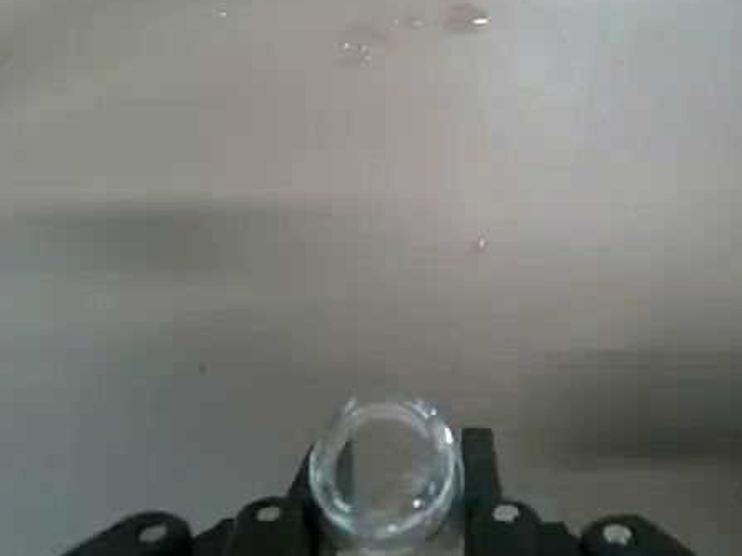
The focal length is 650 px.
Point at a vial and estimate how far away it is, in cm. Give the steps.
Location: (384, 458)
Edges: (385, 400), (385, 555)
Apparent span = 555 - 400 = 155 px
Real span: about 3.0 cm
Depth = focal length * real span / apparent span = 650 * 3.0 / 155 = 12.6 cm
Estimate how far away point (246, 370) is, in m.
0.26
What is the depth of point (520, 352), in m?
0.27
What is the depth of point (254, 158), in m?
0.30
